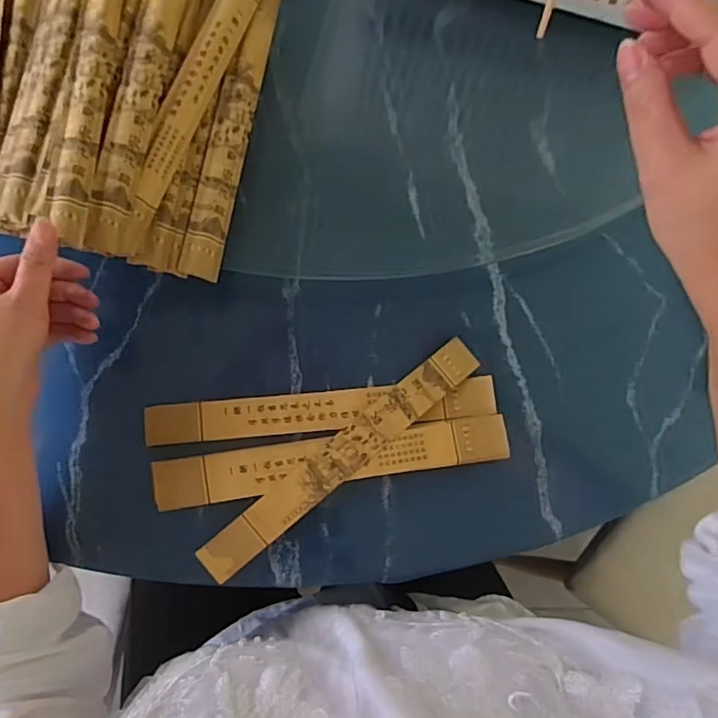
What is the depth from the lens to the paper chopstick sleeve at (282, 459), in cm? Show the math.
Edges: (153, 488), (506, 434)
Real size across the line of sight ≈ 26.6 cm
Apparent size = √((506 - 153)² + (488 - 434)²) = 357 px
Focal length ≈ 560 px
Distance = focal length · real size / apparent size = 560 · 26.6 / 357 = 41.7 cm
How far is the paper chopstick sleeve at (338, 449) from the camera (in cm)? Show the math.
Edges: (205, 570), (468, 351)
Real size across the line of sight ≈ 25.9 cm
Apparent size = √((468 - 205)² + (570 - 351)²) = 342 px
Distance = focal length · real size / apparent size = 560 · 25.9 / 342 = 42.4 cm
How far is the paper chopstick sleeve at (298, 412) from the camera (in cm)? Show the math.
Edges: (145, 428), (494, 397)
Real size across the line of sight ≈ 26.8 cm
Apparent size = √((494 - 145)² + (428 - 397)²) = 350 px
Distance = focal length · real size / apparent size = 560 · 26.8 / 350 = 42.9 cm
